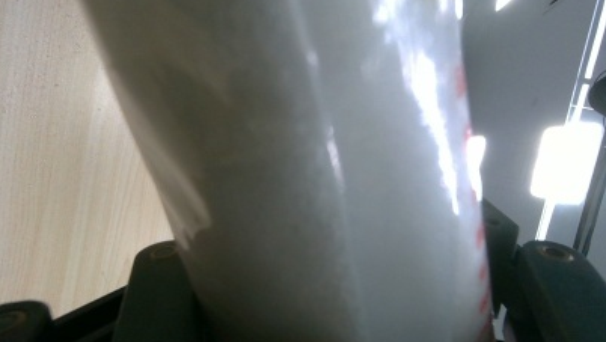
Q1. What's the camera-distance offset of the surface at (17, 95) beyond the surface at (312, 214)? Reply in plain English.
A1. 102 mm behind.

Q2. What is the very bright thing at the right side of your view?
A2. It's a glowing white light.

Q3. Quick one: the surface at (593, 131) nearer the lens than the surface at (578, 283)? Answer yes or no.
A3. No

Q4. Tell me the distance between the surface at (312, 214) and the point at (320, 177). Reply in plain English.
A4. Estimated: 6 mm.

Q5. Along the viewing direction, how far away is the point at (320, 177)? Reply in plain English.
A5. 50 mm or so.

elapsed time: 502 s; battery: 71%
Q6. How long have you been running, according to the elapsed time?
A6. 502 seconds

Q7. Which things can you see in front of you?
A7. I can see a shiny pale grey object with red marks, dark gripper parts, a light wood-look surface and bright lights.

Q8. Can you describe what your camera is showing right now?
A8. A shiny, pale grey object with some red marks along its right edge fills the middle of my view, very close to the camera. Dark gripper parts show along the bottom, with a light wood-look surface on the left. On the right, bright lights shine against a grey background.

